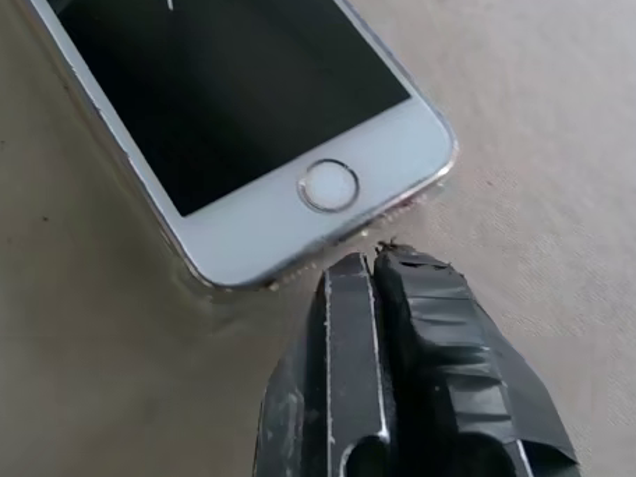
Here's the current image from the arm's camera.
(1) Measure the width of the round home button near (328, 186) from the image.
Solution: Approx. 1.1 cm.
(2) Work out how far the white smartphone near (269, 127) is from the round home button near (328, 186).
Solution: Approx. 1.6 cm.
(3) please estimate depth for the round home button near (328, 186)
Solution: Approx. 10.6 cm.
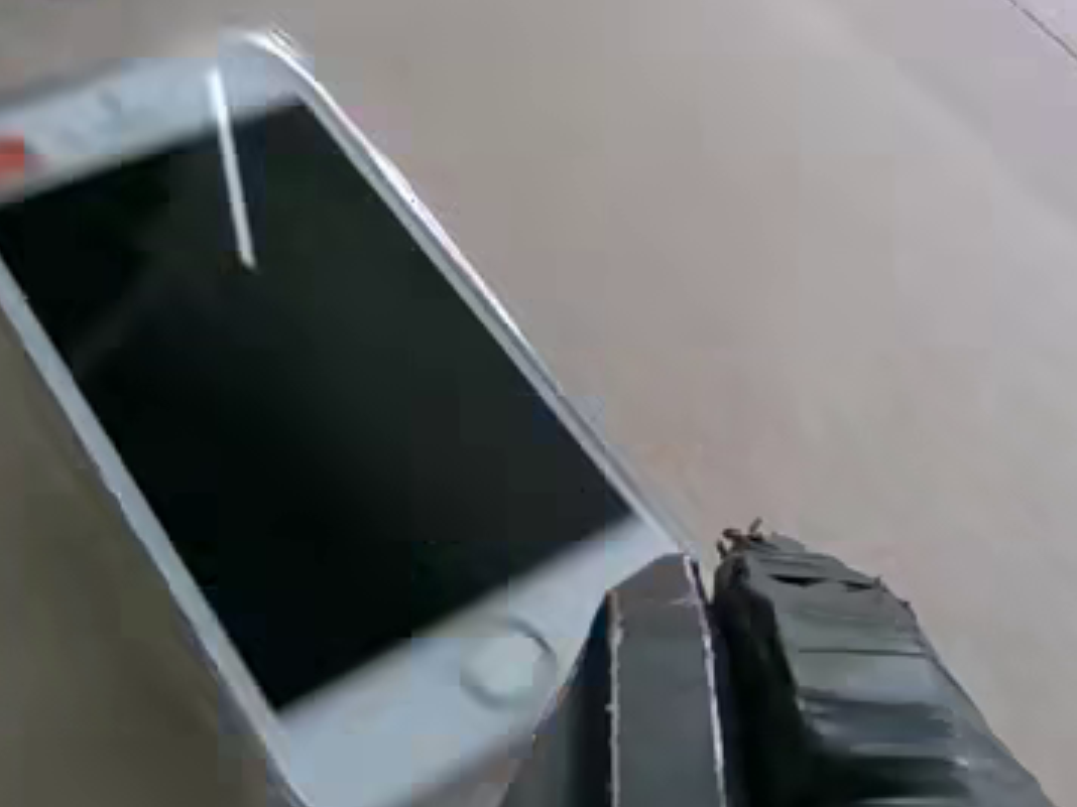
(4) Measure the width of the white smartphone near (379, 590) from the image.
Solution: Approx. 6.1 cm.
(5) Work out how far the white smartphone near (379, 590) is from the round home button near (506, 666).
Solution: Approx. 1.9 cm.
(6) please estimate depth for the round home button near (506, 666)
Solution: Approx. 15.1 cm.
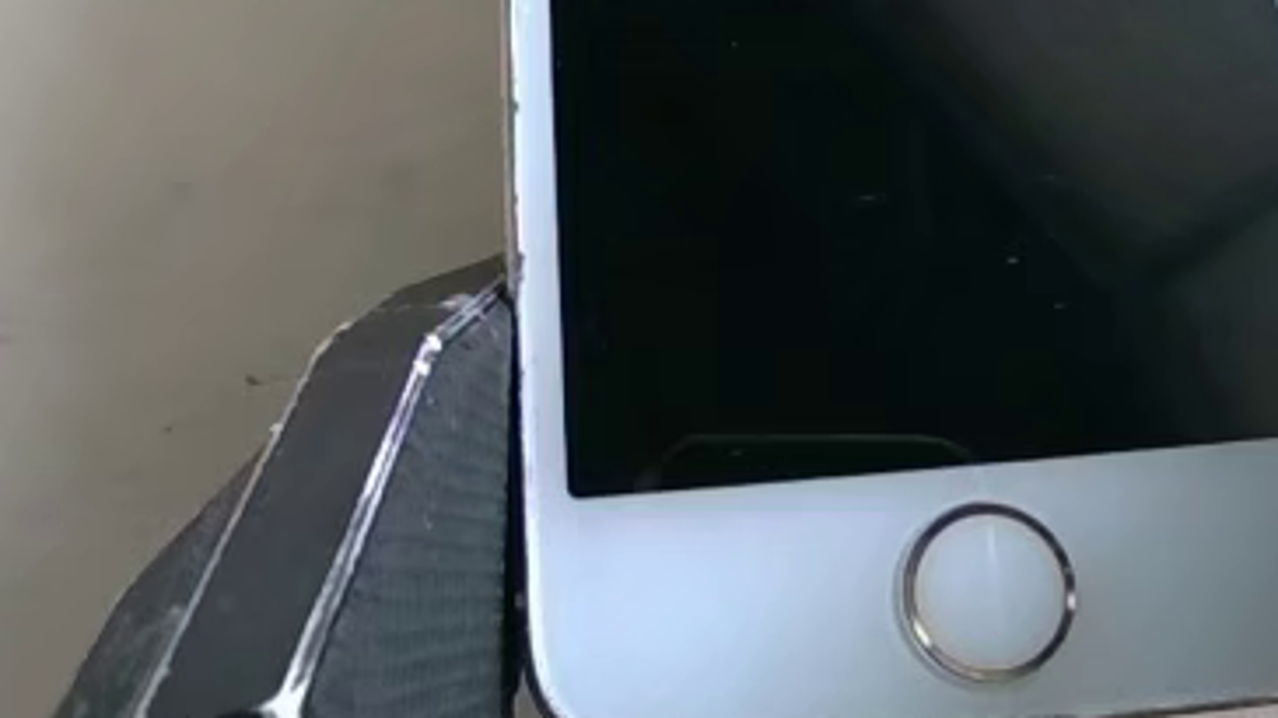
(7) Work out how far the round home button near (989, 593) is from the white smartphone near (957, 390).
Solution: Approx. 1.3 cm.
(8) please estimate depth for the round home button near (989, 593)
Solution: Approx. 8.4 cm.
